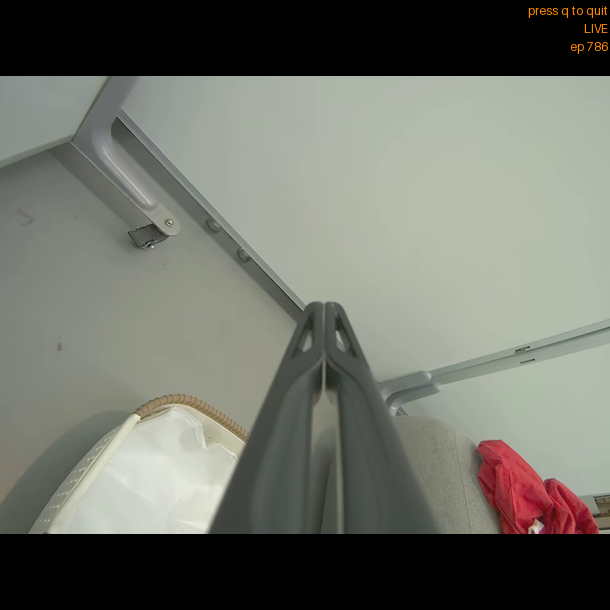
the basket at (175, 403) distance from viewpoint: 37.7 centimetres
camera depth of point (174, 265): 62.9 centimetres
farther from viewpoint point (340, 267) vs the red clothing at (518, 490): point (340, 267)
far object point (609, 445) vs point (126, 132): point (609, 445)
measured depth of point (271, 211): 63.8 centimetres
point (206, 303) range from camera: 65.8 centimetres
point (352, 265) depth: 69.2 centimetres
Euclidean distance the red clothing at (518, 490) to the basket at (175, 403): 56.0 centimetres
